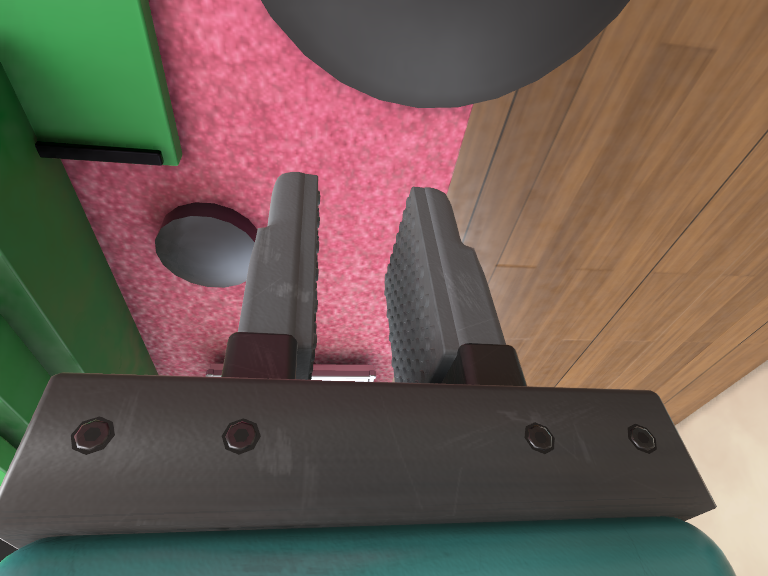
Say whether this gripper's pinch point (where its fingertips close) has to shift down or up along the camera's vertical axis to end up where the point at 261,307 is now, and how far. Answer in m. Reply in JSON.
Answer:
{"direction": "down", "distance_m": 0.019}

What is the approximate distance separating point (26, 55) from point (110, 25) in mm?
65

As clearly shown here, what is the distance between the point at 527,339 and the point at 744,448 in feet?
4.801

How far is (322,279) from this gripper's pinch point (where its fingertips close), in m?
0.396

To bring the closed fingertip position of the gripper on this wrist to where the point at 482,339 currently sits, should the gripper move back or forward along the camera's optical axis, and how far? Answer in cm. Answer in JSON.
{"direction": "back", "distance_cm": 4.3}

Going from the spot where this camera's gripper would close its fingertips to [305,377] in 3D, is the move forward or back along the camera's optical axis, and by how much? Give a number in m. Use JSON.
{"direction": "back", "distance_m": 0.043}

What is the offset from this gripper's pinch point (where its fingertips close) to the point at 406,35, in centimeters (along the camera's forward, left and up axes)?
(16.0, -2.3, 14.6)

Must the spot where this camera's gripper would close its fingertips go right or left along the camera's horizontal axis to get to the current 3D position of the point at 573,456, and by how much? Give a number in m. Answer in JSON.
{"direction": "right", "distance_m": 0.036}

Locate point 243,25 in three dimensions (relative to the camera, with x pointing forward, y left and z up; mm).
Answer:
(318, 98, 184)

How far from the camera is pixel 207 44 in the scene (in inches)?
12.81

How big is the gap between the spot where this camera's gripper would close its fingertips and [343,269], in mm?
383

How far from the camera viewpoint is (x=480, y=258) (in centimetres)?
156.2

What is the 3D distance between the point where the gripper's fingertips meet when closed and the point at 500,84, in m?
0.255

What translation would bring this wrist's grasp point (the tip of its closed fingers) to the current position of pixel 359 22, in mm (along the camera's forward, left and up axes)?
(155, 7, 151)

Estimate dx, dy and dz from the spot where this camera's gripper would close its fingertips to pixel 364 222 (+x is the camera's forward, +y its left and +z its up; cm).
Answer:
(33.1, 1.2, 5.1)

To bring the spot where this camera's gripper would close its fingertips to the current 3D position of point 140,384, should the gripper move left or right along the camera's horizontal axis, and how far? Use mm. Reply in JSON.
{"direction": "left", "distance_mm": 25}

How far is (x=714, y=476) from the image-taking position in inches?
100.21

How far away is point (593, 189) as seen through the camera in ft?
4.495

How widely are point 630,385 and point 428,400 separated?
8.792ft

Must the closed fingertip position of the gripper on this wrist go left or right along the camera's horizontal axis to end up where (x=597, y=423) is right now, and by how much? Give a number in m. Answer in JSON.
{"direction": "right", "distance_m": 0.042}
